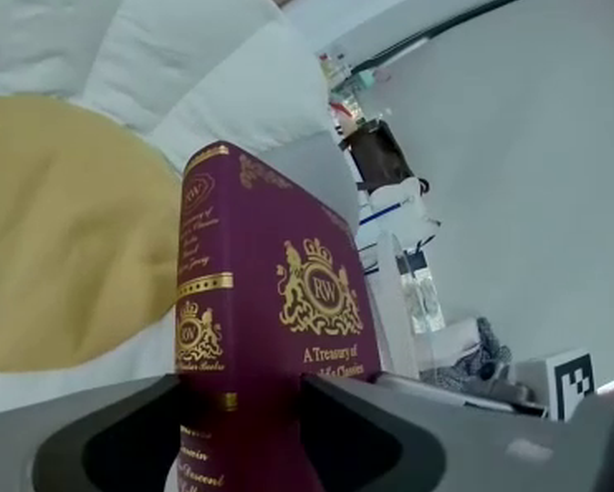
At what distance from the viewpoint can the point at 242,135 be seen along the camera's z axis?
406 mm

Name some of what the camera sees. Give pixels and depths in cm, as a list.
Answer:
- book (268, 317): 9.8 cm

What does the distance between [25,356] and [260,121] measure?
18.02 inches

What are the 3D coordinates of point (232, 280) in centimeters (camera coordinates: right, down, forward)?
(-2.8, 1.3, 9.1)

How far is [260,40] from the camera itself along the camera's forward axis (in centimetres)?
37.9

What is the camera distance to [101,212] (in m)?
0.21

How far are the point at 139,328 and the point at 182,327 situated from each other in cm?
19.0

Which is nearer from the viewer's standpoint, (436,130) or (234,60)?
(234,60)

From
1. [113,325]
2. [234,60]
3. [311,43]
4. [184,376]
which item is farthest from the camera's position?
[311,43]

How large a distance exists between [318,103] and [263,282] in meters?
0.47

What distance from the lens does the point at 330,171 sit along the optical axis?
48.4cm

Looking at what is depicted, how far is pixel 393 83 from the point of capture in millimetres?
1096

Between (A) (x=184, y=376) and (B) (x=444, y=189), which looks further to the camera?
(B) (x=444, y=189)

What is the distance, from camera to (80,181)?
200mm

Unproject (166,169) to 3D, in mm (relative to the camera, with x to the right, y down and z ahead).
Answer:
(-219, -126, 349)

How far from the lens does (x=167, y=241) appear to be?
0.956 ft

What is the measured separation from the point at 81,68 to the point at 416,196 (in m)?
0.94

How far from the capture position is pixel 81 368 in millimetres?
154
